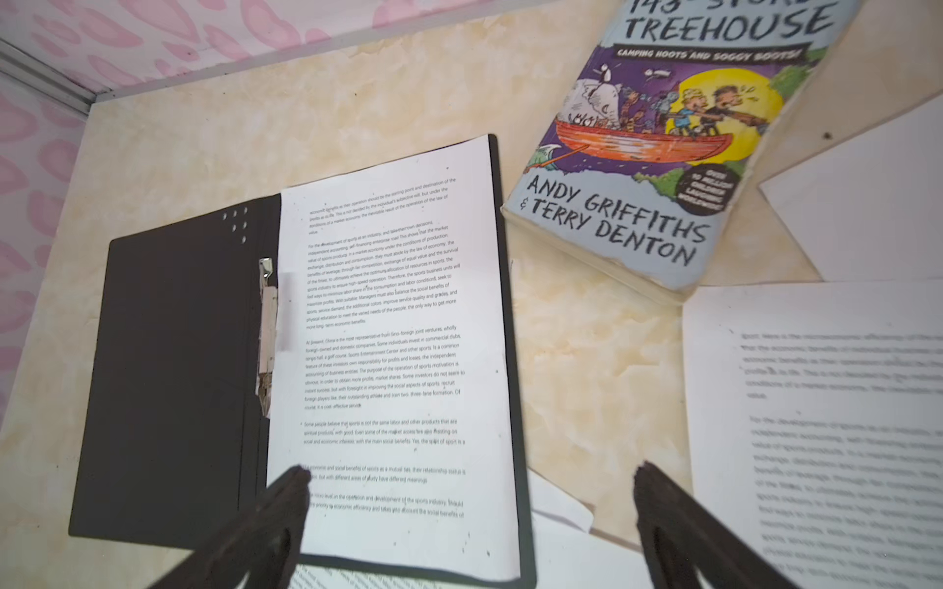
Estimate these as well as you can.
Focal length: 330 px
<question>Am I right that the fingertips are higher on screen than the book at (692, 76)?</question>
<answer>No.</answer>
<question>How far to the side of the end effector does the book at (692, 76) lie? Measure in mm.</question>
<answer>143 mm to the right.</answer>
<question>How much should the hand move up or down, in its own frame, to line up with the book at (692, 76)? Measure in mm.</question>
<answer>109 mm up.</answer>
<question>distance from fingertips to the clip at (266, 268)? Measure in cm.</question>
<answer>29.1 cm.</answer>
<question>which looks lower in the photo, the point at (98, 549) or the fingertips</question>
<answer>The point at (98, 549).</answer>
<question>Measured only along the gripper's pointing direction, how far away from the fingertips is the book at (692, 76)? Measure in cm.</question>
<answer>17.9 cm.</answer>
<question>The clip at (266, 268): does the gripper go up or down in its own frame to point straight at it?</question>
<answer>Down.</answer>
